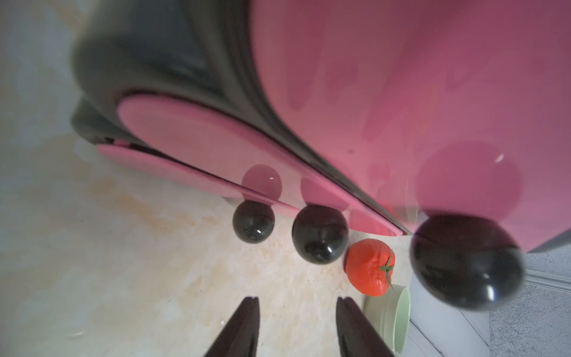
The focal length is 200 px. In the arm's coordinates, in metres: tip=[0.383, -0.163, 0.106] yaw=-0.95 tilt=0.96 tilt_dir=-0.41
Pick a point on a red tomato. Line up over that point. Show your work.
Red tomato: pixel (369, 267)
Where the gripper would land: (199, 254)
Gap right in the picture ≈ 0.208 m
Gap up in the picture ≈ -0.059 m
Picture right, in the arm's axes = (cos(yaw), sin(yaw)) = (cos(-0.95), sin(-0.95)) = (0.582, -0.813)
Picture up, in the arm's axes = (-sin(yaw), cos(yaw)) = (0.813, 0.582)
Move = gap right × picture right + gap up × picture up = 0.208 × (0.582, -0.813) + (-0.059) × (0.813, 0.582) = (0.073, -0.203) m
New position = tip + move = (0.383, -0.163) + (0.073, -0.203) = (0.456, -0.366) m
Length of the move = √(0.073² + (-0.203)²) = 0.216 m
Lined up to begin with (within 0.02 m)? 0.216 ≥ 0.02, so no
